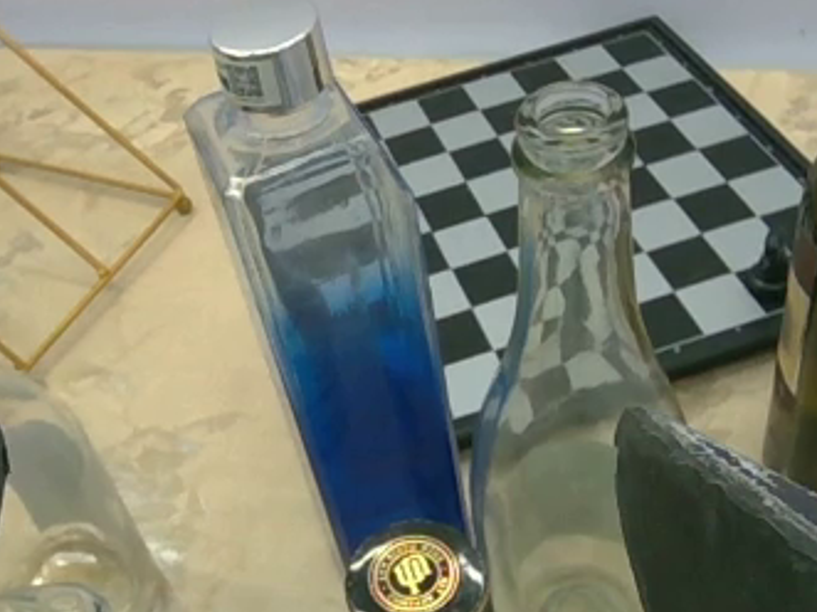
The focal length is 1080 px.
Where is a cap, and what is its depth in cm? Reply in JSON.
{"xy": [272, 70], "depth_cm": 31.2}
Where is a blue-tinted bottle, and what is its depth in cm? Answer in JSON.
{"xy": [317, 206], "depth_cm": 33.4}
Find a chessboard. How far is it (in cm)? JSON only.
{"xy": [717, 164], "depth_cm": 66.6}
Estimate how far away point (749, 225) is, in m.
0.624
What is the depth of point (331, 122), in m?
0.328
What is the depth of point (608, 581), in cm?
37.8
